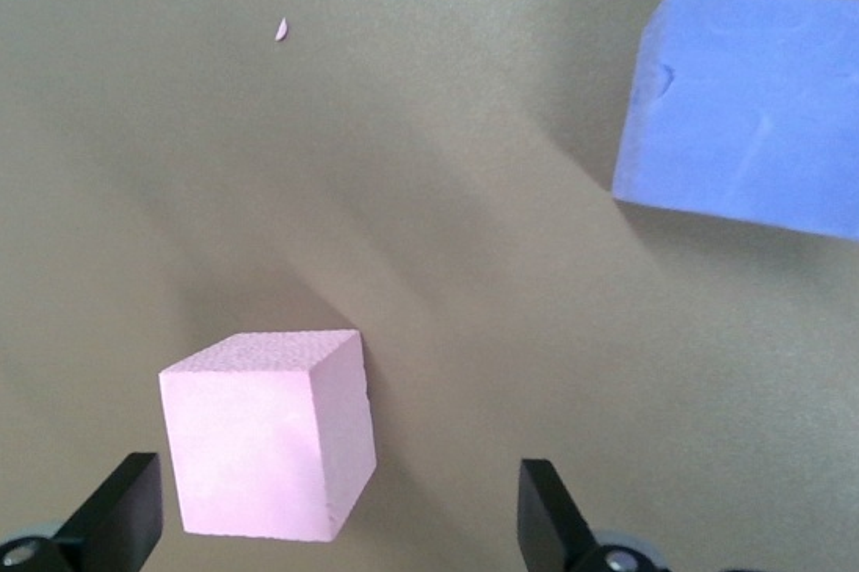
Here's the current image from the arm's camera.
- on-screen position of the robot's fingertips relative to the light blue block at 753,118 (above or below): Below
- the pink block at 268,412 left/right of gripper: Left
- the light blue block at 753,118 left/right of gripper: Right
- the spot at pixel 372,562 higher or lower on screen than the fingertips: Lower
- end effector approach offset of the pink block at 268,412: 2 inches
